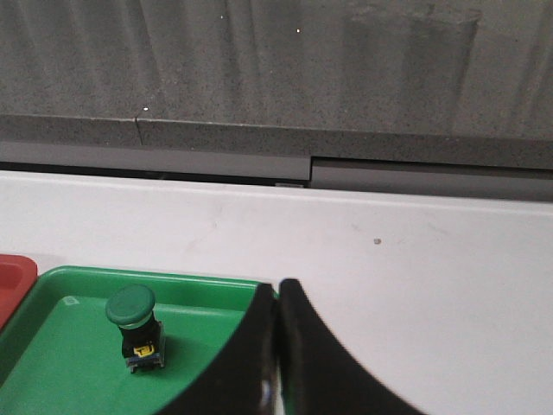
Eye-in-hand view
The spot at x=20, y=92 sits 601 millimeters from the camera.
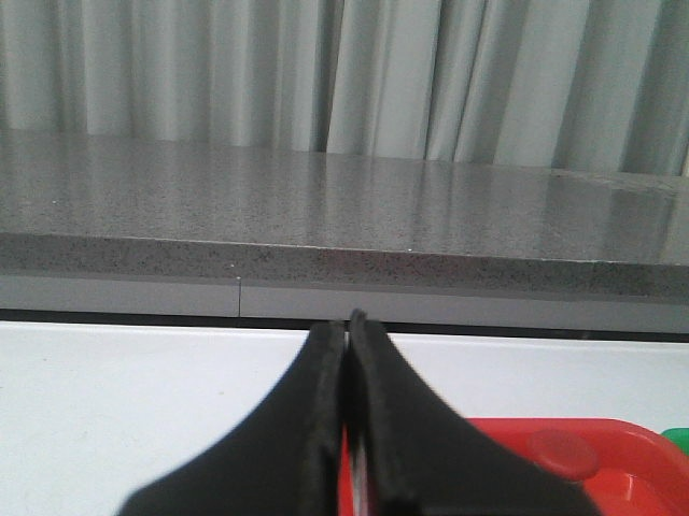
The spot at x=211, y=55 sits 1067 millimeters from the camera.
